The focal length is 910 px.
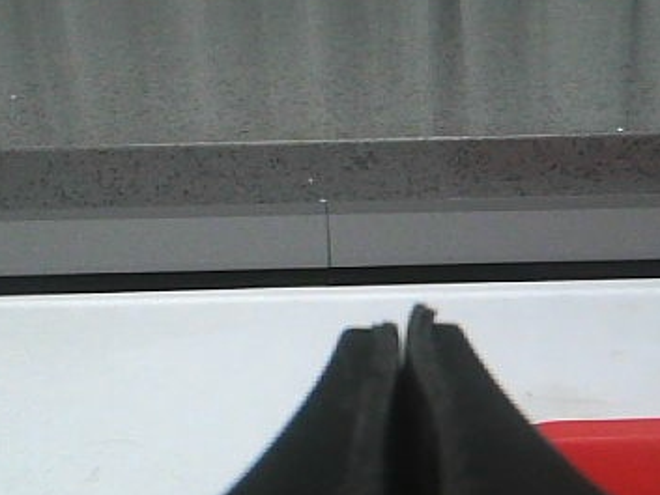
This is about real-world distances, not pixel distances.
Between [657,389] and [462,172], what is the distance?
166 mm

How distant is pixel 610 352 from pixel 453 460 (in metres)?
0.44

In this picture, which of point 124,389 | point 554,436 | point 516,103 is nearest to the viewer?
point 554,436

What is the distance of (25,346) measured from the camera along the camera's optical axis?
54.3cm

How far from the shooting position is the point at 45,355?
1.748 ft

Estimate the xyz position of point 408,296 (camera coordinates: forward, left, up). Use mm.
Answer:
(568, -49, -30)

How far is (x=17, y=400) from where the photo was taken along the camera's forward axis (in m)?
0.49

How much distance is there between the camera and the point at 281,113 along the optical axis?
1.966 feet

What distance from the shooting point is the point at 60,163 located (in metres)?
0.56

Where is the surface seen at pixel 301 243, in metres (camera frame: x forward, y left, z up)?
(0.583, 0.018, 0.003)

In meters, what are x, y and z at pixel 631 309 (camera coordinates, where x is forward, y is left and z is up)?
(0.538, -0.179, -0.037)

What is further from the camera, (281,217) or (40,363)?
(281,217)

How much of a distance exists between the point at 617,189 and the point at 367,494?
49.2 centimetres

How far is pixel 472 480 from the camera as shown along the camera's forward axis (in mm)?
82

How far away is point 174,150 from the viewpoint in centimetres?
55.1

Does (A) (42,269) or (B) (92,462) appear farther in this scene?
(A) (42,269)

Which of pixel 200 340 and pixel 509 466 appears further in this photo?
pixel 200 340

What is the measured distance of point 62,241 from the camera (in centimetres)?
59.1

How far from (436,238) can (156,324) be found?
0.583ft

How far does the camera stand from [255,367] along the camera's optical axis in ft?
1.67

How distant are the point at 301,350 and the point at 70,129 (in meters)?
0.21

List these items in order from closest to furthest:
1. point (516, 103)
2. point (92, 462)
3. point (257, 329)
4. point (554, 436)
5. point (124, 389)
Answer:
1. point (554, 436)
2. point (92, 462)
3. point (124, 389)
4. point (257, 329)
5. point (516, 103)

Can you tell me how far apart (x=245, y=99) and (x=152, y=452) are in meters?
0.27
